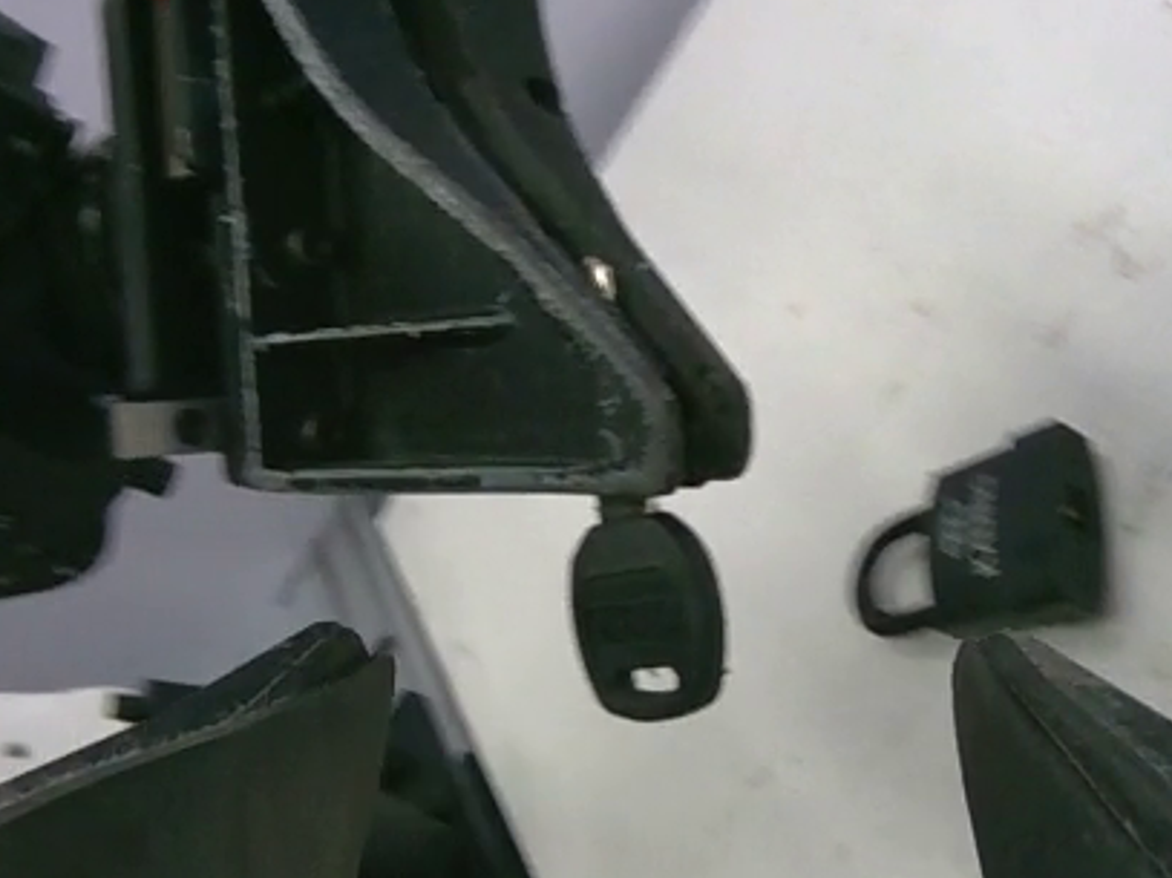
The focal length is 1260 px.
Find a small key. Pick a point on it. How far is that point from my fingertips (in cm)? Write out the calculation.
Where the fingertips would meet: at (664, 652), depth: about 14.9 cm
Small key: at (643, 574), depth: about 16.6 cm
Ahead = object depth - fingertip depth = 16.6 - 14.9 = 1.7 cm
Right of the fingertips: about -0.3 cm
Down from the fingertips: about -0.8 cm
Distance = sqrt(ahead^2 + right^2 + down^2) = sqrt(1.7^2 + (-0.3)^2 + (-0.8)^2) = 1.9 cm
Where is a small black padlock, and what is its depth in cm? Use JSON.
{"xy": [1009, 528], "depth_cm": 35.8}
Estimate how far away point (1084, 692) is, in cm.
11.6
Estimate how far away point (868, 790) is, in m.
0.396
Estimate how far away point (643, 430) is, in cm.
15.7
